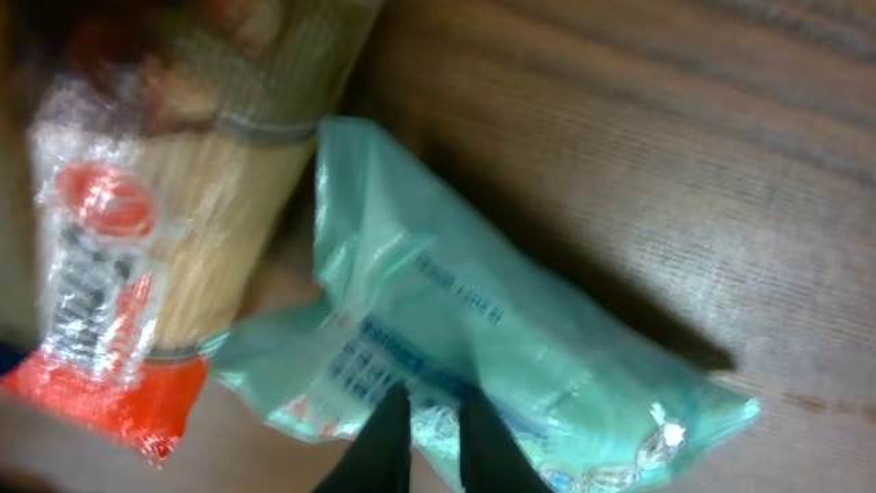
<question>Along the gripper's forward direction, how far do the fingertips have left to the teal packet @ (478, 315)?</question>
<answer>0.8 centimetres</answer>
<question>wrist view, fingers at the teal packet @ (478, 315), up or down?</question>
<answer>Up</answer>
